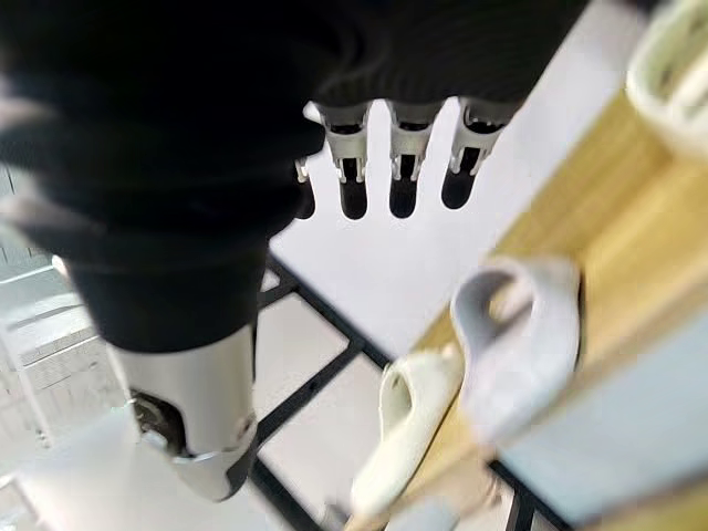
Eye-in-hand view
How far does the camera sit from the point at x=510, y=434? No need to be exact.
22 centimeters
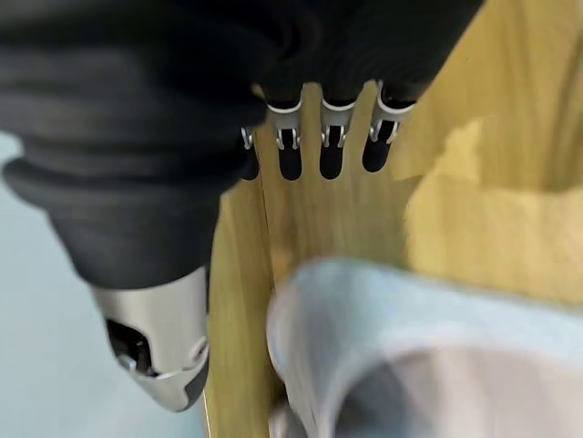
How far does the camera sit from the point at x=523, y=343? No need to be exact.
16 centimeters
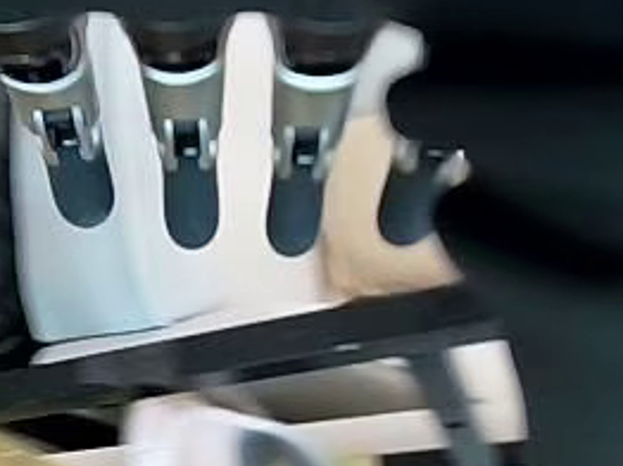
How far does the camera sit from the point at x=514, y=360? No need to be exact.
7 centimeters
